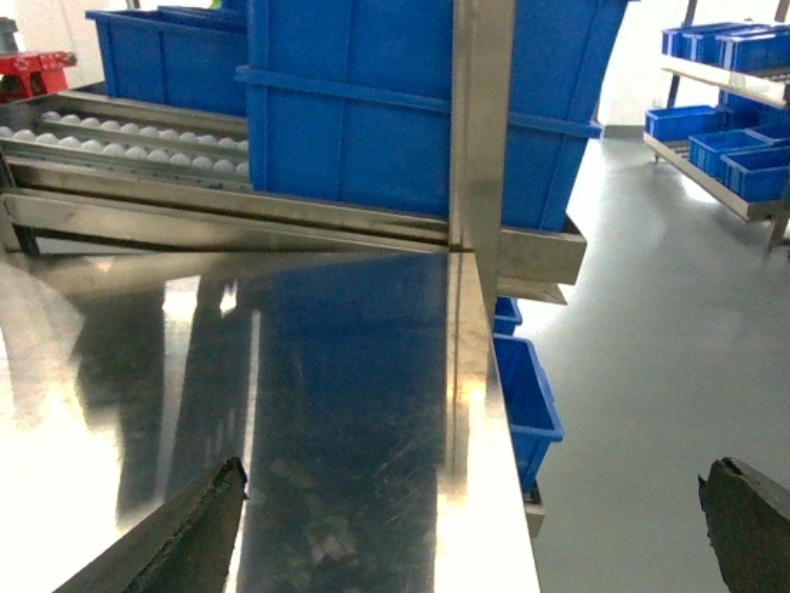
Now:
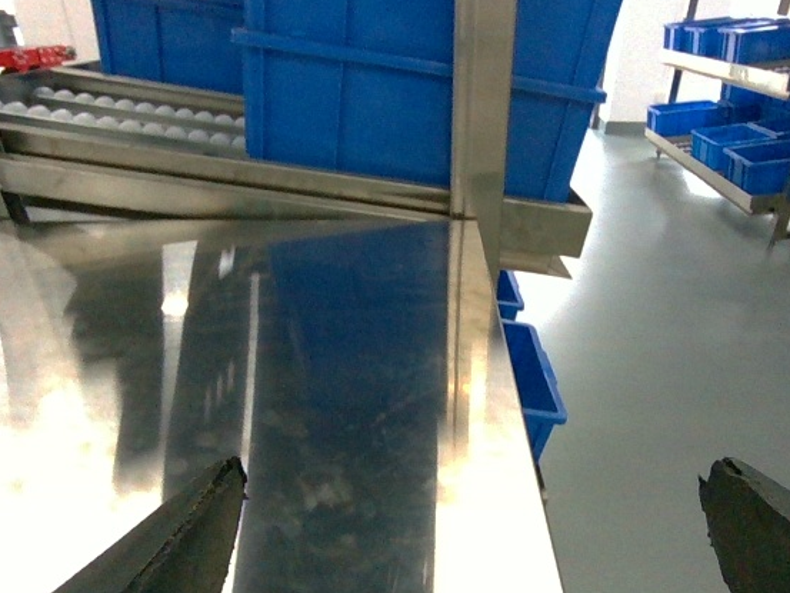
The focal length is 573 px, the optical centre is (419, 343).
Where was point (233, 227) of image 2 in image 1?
[237, 260]
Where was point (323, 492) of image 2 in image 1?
[329, 544]
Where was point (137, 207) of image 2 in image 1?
[144, 240]
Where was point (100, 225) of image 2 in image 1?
[108, 257]
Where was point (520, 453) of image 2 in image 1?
[513, 501]
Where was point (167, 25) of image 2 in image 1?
[171, 48]
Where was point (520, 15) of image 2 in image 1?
[516, 54]
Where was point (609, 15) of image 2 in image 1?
[602, 54]
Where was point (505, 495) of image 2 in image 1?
[498, 547]
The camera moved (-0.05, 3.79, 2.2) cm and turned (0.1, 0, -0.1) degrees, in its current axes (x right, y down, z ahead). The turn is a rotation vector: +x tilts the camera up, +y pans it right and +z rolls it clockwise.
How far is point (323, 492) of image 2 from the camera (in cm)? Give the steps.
Same point in image 1: (329, 544)
Lens distortion: small
With the camera's turn undone = (329, 544) rotated by (-0.1, 0, 0.1) degrees = (329, 545)
Parallax in y = 545 - 492 = 53 px
Pixels from centre = 545 - 343 = 202 px
Depth = (focal length * move down - pixels from centre * move ahead) / parallax = (573 * 3.79 - 202 * 2.2) / 53 = (2171.67 - 444.4) / 53 = 1727.27 / 53 = 32.6 cm
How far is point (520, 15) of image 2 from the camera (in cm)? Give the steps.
Same point in image 1: (516, 54)
Lens distortion: small
With the camera's turn undone = (516, 54) rotated by (-0.1, 0, 0.1) degrees = (516, 55)
Parallax in y = 55 - 15 = 40 px
Pixels from centre = 55 - 343 = -288 px
Depth = (focal length * move down - pixels from centre * move ahead) / parallax = (573 * 3.79 - (-288) * 2.2) / 40 = (2171.67 - (-633.6)) / 40 = 2805.27 / 40 = 70.1 cm
